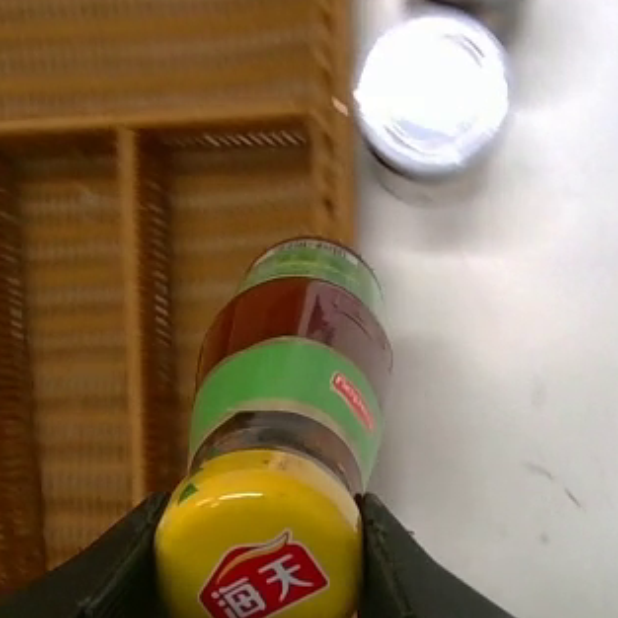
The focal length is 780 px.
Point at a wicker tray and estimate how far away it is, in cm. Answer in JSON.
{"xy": [36, 147], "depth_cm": 38.7}
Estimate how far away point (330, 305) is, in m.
0.200
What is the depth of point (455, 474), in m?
0.413
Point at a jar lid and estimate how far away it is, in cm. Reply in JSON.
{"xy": [431, 87], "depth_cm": 30.0}
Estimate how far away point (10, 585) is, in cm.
41.6
